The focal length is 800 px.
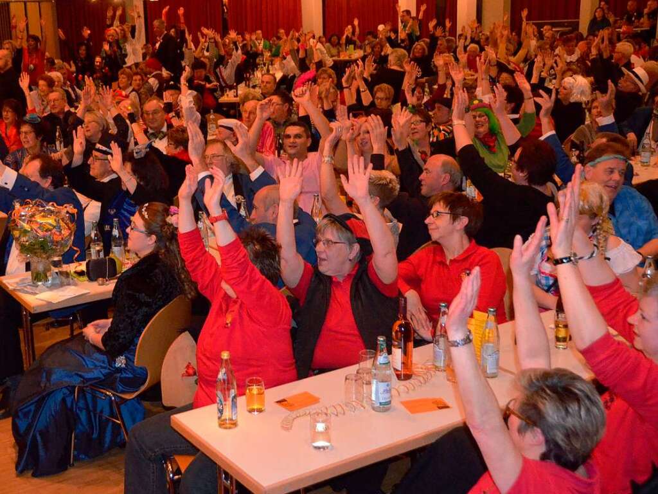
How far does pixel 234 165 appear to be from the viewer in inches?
216

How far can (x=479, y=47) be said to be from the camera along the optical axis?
1548 centimetres

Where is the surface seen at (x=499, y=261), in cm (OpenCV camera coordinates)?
(79, 7, 368)

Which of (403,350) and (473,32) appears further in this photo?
(473,32)

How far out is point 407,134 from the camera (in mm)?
5473

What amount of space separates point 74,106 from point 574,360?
9.27 meters

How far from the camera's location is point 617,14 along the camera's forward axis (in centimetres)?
1858

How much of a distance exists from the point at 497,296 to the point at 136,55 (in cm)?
1252

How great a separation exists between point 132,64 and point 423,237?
35.4 feet

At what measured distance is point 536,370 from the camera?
2.08m

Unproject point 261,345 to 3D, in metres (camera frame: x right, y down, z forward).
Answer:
(-0.26, 0.39, 3.14)

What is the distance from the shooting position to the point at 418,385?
299 cm

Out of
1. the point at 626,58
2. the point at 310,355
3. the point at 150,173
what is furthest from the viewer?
the point at 626,58

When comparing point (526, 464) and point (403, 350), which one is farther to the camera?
point (403, 350)

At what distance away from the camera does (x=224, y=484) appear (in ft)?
8.63

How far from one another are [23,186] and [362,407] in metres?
3.30

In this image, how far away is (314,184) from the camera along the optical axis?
5.82 meters

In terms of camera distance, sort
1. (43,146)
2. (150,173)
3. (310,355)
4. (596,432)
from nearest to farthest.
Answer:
(596,432)
(310,355)
(150,173)
(43,146)

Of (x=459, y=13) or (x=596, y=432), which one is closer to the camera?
(x=596, y=432)

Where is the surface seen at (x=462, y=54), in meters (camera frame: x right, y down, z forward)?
(1.88, -2.70, 11.22)

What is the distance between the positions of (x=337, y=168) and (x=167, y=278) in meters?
2.93

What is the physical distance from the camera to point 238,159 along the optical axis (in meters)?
5.50

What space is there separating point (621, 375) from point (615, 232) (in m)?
2.53
